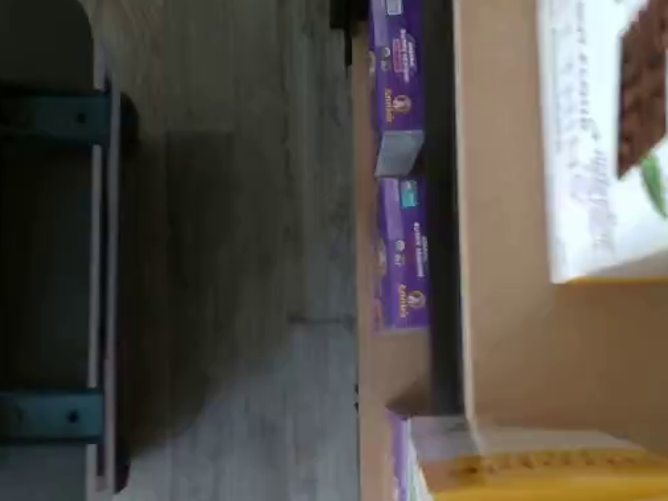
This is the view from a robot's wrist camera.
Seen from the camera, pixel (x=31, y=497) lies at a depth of 63.5 cm.
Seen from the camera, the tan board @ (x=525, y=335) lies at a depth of 26.6 cm.
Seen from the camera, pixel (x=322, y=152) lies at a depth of 103.2 cm.
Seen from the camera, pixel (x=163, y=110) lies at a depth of 103.4 cm.
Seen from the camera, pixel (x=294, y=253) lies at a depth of 101.0 cm.
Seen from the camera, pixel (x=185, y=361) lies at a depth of 98.6 cm.
